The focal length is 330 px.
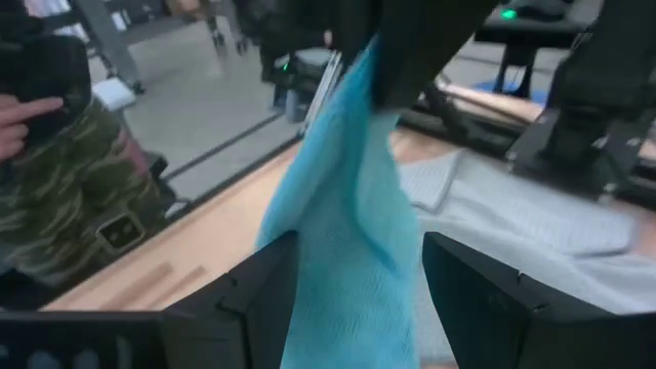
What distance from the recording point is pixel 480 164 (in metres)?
0.473

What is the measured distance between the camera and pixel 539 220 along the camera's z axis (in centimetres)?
37.3

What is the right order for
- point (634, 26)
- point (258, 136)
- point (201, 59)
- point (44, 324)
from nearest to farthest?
point (44, 324)
point (634, 26)
point (258, 136)
point (201, 59)

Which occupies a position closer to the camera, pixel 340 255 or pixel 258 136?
pixel 340 255

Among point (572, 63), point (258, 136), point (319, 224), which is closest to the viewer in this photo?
point (319, 224)

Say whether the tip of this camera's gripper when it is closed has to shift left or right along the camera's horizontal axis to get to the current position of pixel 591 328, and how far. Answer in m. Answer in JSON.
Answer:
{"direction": "right", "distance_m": 0.026}

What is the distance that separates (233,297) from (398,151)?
48.5 cm

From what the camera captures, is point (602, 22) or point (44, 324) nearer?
point (44, 324)

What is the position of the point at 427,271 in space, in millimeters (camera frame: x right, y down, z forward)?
(30, 26, 102)

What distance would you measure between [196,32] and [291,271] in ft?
16.127

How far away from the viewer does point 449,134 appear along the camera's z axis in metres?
0.517

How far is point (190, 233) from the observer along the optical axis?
44.2 cm

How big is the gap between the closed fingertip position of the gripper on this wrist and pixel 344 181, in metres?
0.023

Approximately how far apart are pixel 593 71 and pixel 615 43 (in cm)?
2.8

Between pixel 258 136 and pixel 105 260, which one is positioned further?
pixel 258 136

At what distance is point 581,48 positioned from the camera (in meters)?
0.329

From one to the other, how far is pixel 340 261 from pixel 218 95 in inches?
115.96

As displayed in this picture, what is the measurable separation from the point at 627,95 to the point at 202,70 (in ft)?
11.627

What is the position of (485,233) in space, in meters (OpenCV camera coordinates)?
(0.167, 0.050, 0.355)

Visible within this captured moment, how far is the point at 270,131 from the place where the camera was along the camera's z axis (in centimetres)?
222.7

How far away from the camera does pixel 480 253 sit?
8.7 centimetres

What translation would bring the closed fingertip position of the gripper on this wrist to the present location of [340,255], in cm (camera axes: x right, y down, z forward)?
(-0.7, 0.5, 0.4)

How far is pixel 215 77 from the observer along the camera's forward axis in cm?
310.2

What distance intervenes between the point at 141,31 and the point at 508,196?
159.45 inches

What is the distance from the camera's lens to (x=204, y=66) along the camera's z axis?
3.381 meters

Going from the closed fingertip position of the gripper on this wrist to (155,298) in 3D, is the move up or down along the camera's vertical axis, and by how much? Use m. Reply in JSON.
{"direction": "down", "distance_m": 0.107}

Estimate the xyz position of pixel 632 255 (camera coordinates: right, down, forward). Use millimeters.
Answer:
(299, 68, 324)
